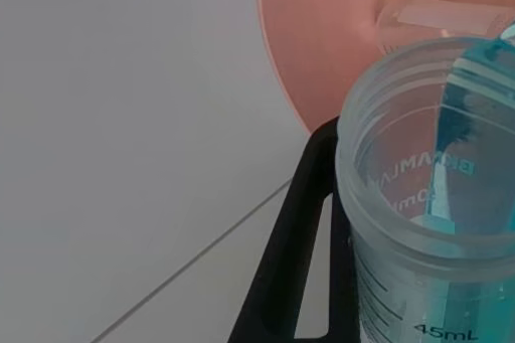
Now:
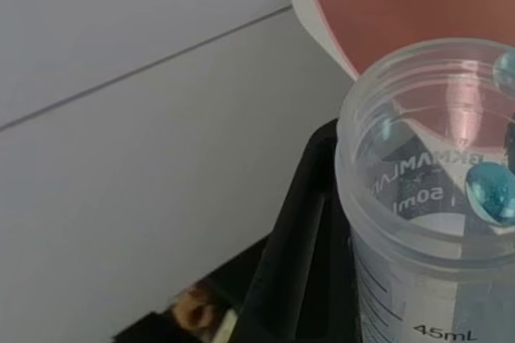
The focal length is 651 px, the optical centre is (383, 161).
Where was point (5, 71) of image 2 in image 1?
[79, 293]
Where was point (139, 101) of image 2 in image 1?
[210, 279]
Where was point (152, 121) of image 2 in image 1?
[229, 293]
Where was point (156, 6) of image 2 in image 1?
[198, 193]
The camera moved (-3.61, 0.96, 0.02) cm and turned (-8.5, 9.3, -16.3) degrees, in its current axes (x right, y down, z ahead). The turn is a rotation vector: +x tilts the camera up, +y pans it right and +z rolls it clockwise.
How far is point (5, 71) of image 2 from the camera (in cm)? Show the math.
Match in image 1: (79, 293)
Lens distortion: small
Corrected for the turn = (79, 293) rotated by (8.5, -9.3, 16.3) degrees = (-71, 90)
Shift in x = -71 - 5 = -76 px
Pixels from centre = -71 - 383 = -454 px
Depth = (focal length × move right - pixels from centre × move ahead) / shift = (651 × (-3.61) - (-454) × 0.02) / (-76) = (-2350.11 - (-9.08)) / (-76) = -2341.03 / (-76) = 30.8 cm
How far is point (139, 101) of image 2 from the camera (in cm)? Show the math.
Match in image 1: (210, 279)
Lens distortion: small
Corrected for the turn = (210, 279) rotated by (8.5, -9.3, 16.3) degrees = (80, 115)
Shift in x = 80 - 139 = -59 px
Pixels from centre = 80 - 383 = -303 px
Depth = (focal length × move right - pixels from centre × move ahead) / shift = (651 × (-3.61) - (-303) × 0.02) / (-59) = (-2350.11 - (-6.06)) / (-59) = -2344.05 / (-59) = 39.7 cm
